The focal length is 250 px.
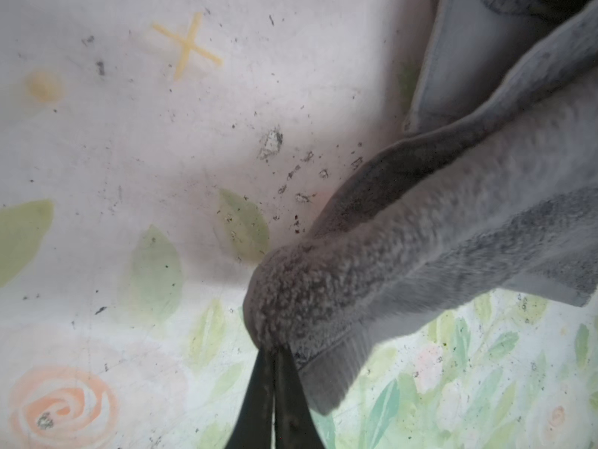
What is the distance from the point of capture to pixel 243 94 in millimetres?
128

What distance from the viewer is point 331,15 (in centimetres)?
14.3

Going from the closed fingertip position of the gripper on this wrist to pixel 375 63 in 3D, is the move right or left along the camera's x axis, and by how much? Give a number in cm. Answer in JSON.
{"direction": "right", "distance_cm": 5.6}

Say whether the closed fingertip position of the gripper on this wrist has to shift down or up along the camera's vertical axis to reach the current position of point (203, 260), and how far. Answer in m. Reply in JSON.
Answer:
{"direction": "up", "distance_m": 0.030}

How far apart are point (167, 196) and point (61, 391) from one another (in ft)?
0.325

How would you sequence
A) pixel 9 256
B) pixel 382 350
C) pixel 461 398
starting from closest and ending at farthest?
pixel 9 256 → pixel 382 350 → pixel 461 398

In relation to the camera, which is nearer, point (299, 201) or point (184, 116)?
point (184, 116)

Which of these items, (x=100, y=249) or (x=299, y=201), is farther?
(x=299, y=201)

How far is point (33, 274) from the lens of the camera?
0.101m

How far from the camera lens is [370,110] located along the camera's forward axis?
161 millimetres

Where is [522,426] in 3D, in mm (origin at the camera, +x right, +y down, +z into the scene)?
(220, 187, 281)

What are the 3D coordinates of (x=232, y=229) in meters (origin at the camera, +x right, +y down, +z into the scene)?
(-0.037, 0.002, 0.135)

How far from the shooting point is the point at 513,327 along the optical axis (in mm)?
254

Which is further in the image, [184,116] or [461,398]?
[461,398]

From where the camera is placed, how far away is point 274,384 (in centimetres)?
7.4

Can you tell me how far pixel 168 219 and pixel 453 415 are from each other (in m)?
0.274

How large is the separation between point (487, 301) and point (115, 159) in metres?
0.289

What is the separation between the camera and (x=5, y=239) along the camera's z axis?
0.095 m

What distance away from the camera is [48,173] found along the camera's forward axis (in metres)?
0.099

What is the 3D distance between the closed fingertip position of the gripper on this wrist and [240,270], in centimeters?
5.6

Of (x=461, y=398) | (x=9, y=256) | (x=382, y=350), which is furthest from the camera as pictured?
(x=461, y=398)

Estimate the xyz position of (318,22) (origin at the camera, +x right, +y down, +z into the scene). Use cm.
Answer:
(1.0, -10.7, 14.0)

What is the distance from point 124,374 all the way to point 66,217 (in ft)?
0.255

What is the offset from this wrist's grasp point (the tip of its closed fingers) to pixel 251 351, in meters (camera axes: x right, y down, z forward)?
(-0.019, 0.022, 0.053)

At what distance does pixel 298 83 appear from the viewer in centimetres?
14.0

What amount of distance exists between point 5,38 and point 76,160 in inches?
1.93

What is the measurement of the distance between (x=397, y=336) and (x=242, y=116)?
0.561 feet
